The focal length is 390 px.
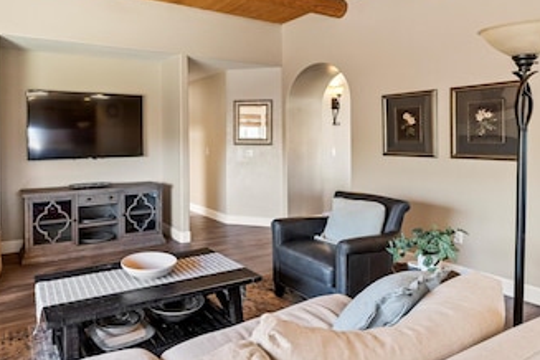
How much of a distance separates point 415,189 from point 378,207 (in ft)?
3.58

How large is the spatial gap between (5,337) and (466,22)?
14.0ft

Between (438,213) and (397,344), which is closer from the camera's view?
(397,344)

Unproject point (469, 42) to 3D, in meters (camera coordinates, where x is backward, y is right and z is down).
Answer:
(-3.61, 1.64, -1.21)

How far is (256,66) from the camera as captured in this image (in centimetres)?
525

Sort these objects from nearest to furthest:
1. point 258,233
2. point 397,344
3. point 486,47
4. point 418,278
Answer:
point 397,344, point 418,278, point 486,47, point 258,233

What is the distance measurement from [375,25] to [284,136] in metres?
1.79

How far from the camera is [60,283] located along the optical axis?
7.09 feet

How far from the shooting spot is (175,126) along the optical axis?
4.51 meters

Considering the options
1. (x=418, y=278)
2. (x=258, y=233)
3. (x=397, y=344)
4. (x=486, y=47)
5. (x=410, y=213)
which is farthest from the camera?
(x=258, y=233)

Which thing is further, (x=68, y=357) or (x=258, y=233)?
(x=258, y=233)

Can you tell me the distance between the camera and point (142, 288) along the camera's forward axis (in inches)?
86.0

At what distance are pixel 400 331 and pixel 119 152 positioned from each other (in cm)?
396

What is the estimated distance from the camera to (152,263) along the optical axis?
7.98 feet

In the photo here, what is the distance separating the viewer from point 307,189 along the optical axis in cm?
580

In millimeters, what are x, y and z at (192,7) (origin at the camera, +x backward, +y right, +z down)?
(-4333, -938, -2077)

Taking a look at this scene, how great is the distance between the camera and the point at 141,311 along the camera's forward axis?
2.23 metres

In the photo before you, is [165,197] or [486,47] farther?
[165,197]

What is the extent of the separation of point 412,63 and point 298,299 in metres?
2.46

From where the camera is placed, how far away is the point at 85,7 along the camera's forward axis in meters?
3.54

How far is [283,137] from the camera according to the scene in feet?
17.7

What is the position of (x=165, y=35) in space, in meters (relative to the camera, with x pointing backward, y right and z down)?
(-4.16, -1.21, -1.68)

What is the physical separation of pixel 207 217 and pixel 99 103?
256 cm
